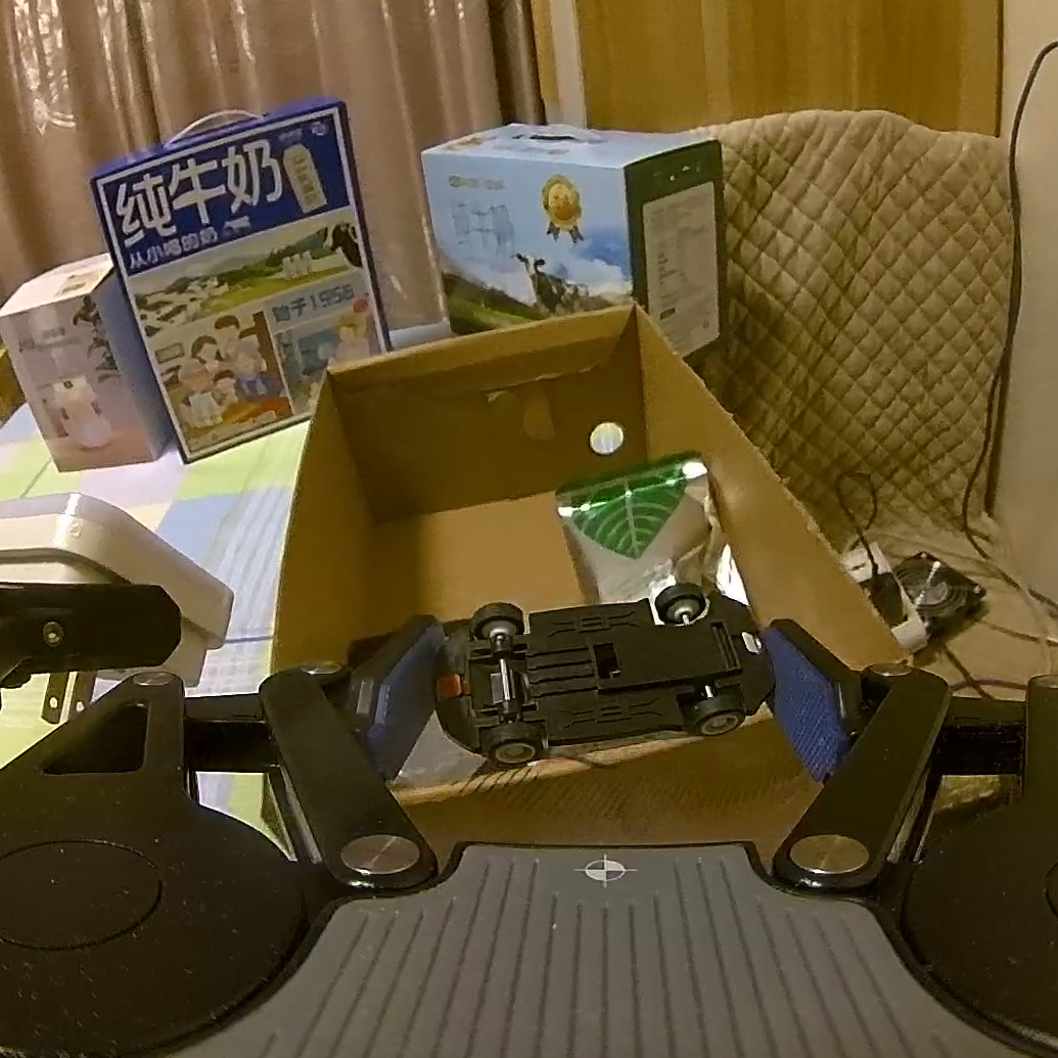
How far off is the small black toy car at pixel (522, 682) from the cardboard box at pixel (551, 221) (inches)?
Approx. 21.6 inches
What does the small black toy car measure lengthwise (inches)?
Approx. 2.2 inches
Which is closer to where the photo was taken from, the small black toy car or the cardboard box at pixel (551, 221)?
The small black toy car
